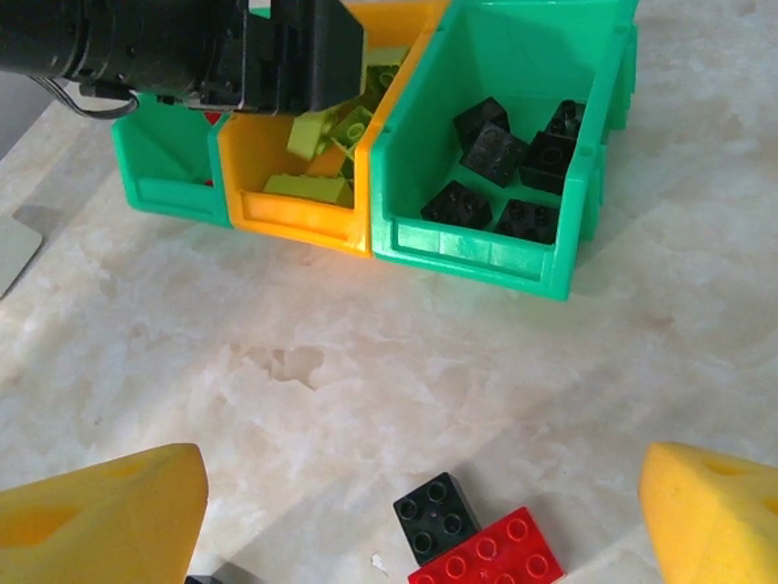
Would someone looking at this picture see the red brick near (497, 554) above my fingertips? No
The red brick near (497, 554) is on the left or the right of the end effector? Right
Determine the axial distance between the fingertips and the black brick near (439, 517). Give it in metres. 0.100 m
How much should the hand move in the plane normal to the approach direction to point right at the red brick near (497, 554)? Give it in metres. 0.034 m to the right; 0.138 m down
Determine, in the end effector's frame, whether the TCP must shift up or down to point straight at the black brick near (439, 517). Down
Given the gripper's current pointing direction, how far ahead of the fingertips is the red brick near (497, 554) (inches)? 3.2 in
